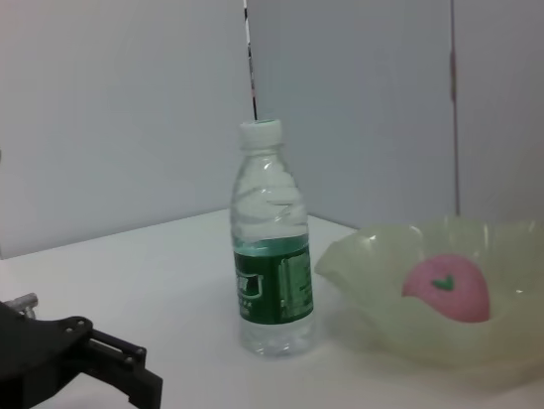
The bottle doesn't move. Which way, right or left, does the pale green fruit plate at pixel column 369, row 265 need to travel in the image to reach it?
left

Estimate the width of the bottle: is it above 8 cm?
no

